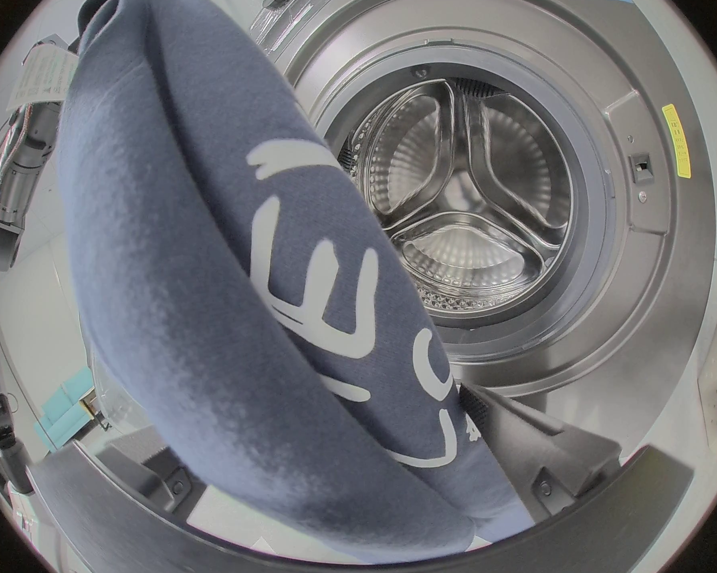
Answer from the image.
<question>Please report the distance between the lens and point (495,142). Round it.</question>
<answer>About 31 cm from the camera.</answer>
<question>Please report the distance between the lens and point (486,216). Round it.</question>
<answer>About 39 cm from the camera.</answer>
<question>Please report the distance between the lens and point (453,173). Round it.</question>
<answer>About 38 cm from the camera.</answer>
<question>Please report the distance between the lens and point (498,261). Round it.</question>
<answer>About 42 cm from the camera.</answer>
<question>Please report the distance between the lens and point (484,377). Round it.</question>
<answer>About 22 cm from the camera.</answer>
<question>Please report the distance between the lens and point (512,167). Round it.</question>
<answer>About 32 cm from the camera.</answer>
